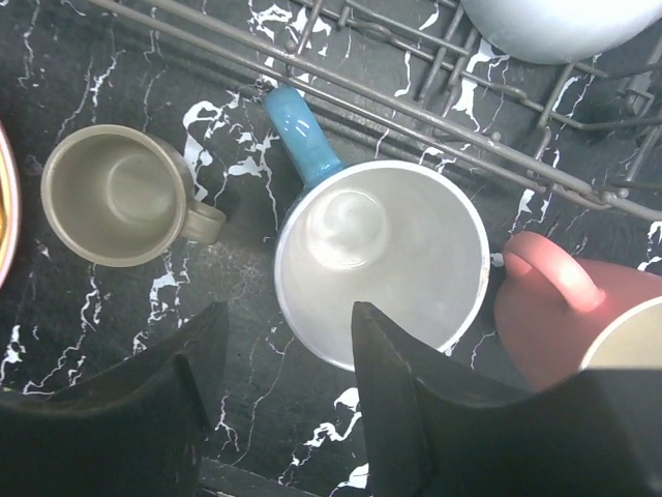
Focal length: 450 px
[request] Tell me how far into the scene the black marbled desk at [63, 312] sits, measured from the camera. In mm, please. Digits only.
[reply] 263
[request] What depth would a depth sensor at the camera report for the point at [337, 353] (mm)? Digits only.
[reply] 176
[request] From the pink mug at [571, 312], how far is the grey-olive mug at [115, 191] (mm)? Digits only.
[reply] 237
